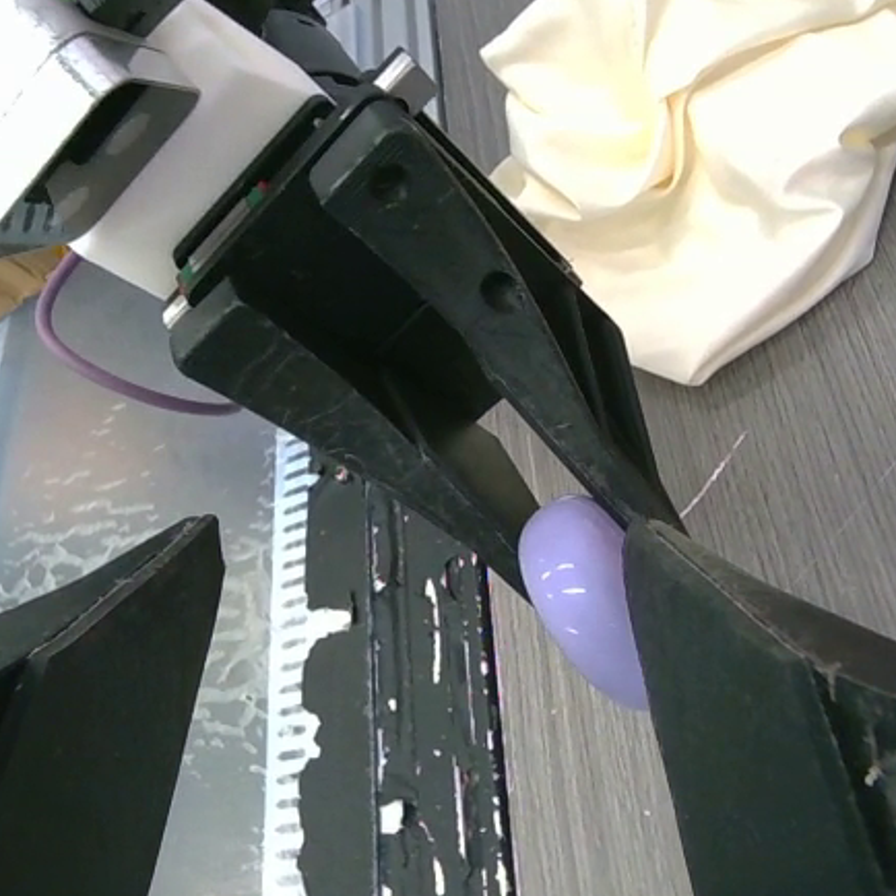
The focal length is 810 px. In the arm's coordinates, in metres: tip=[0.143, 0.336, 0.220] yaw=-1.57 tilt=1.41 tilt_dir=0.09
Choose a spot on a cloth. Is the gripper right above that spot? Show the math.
Cloth: pixel (717, 87)
Where the gripper would land: (695, 717)
Error right in the picture: about 0.064 m
Error up in the picture: about 0.241 m
Picture right, in the arm's axes = (cos(yaw), sin(yaw)) = (cos(-1.57), sin(-1.57)) = (0.001, -1.000)
Picture up, in the arm's axes = (-sin(yaw), cos(yaw)) = (1.000, 0.001)
Move = error right * picture right + error up * picture up = 0.064 * (0.001, -1.000) + 0.241 * (1.000, 0.001) = (0.241, -0.064) m
New position = tip + move = (0.143, 0.336) + (0.241, -0.064) = (0.384, 0.272) m
Distance to move = sqrt(0.241^2 + (-0.064)^2) = 0.249 m
Lined up (within 0.02 m)? 0.249 >= 0.02, so no
